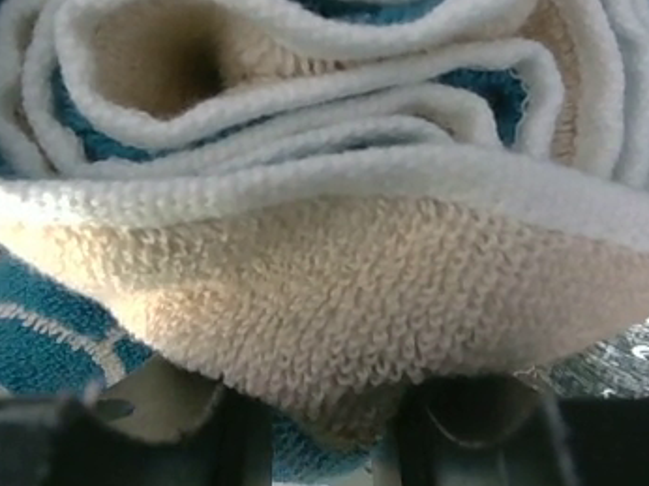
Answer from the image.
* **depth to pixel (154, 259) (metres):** 0.072
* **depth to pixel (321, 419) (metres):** 0.086
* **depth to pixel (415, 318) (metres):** 0.077
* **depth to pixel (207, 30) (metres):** 0.073
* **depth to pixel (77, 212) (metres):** 0.067
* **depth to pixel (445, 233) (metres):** 0.071
